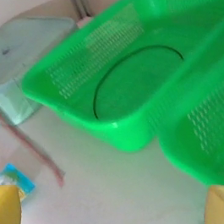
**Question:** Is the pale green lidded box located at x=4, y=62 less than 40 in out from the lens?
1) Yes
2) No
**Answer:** 1

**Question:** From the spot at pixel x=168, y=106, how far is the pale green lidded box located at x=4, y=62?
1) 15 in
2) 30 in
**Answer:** 1

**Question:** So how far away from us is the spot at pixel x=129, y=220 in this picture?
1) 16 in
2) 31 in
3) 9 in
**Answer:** 1

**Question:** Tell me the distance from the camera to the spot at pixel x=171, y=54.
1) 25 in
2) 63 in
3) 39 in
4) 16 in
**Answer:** 1

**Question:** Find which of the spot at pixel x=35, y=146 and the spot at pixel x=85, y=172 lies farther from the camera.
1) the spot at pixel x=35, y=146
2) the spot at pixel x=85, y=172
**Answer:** 1

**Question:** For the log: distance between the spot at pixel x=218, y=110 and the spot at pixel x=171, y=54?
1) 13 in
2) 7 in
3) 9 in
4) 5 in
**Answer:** 3

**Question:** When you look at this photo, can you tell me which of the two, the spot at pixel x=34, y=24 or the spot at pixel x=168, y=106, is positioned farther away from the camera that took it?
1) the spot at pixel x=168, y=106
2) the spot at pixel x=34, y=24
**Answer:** 2

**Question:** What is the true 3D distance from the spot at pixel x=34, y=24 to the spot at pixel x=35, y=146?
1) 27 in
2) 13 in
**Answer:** 2

